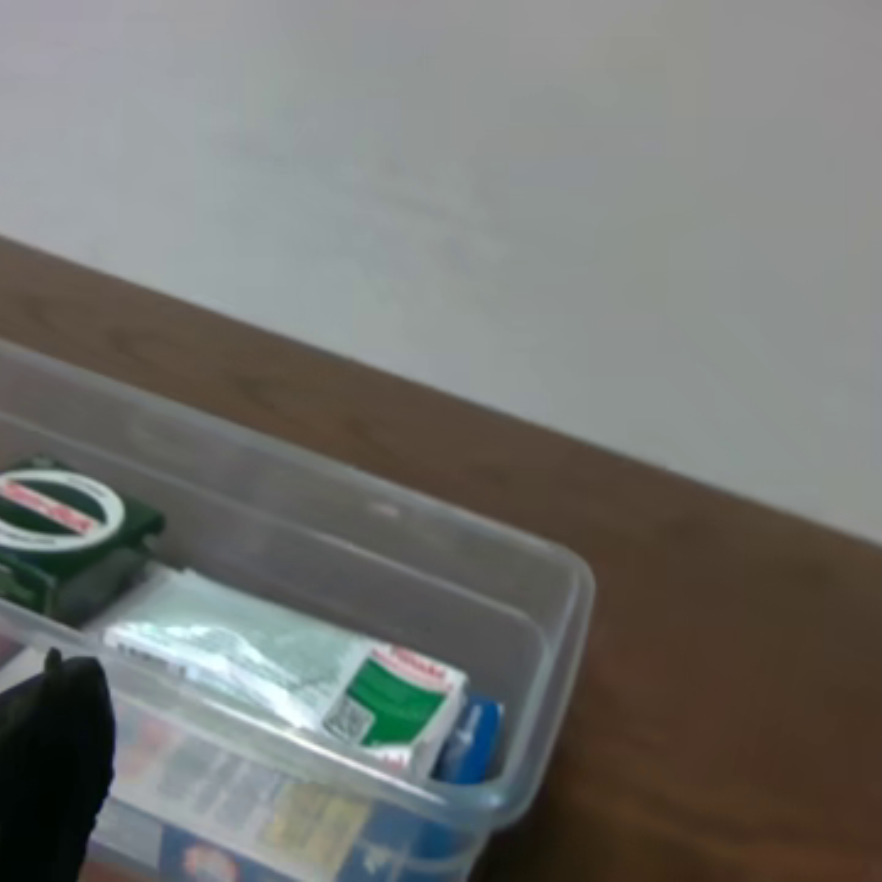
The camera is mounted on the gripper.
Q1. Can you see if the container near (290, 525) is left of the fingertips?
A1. yes

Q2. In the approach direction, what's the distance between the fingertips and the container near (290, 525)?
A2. 21 cm ahead.

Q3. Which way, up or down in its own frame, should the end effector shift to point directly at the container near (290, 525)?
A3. Go down.

